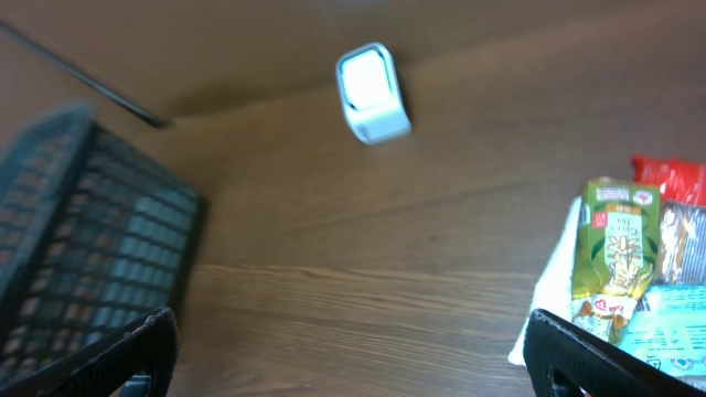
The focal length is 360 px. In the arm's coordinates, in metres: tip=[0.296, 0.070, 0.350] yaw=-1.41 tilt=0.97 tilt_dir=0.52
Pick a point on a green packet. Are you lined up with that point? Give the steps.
Green packet: pixel (619, 216)
Spot straight below the gripper: (504, 359)
Error right in the image ≈ 0.125 m
Error up in the image ≈ 0.112 m
Image right, in the arm's axes = (cos(yaw), sin(yaw)) = (cos(-1.41), sin(-1.41)) = (0.160, -0.987)
Image up, in the arm's axes = (-sin(yaw), cos(yaw)) = (0.987, 0.160)
Move = error right × image right + error up × image up = 0.125 × (0.160, -0.987) + 0.112 × (0.987, 0.160) = (0.131, -0.105) m
Goal = tip + move = (0.296, 0.070) + (0.131, -0.105) = (0.427, -0.035) m
Distance to move = √(0.131² + (-0.105)²) = 0.168 m
Lined up (within 0.02 m)? 0.168 ≥ 0.02, so no
